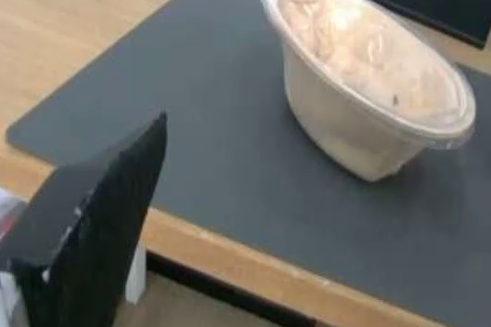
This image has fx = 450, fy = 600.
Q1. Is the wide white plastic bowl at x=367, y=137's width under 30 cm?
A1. yes

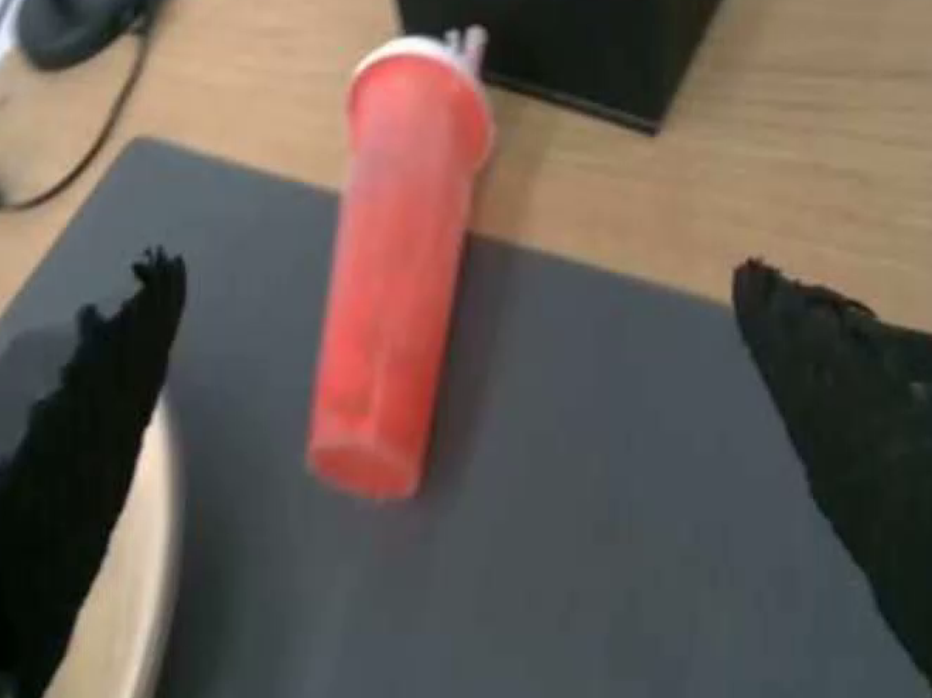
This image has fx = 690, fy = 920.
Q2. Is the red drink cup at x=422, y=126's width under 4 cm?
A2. no

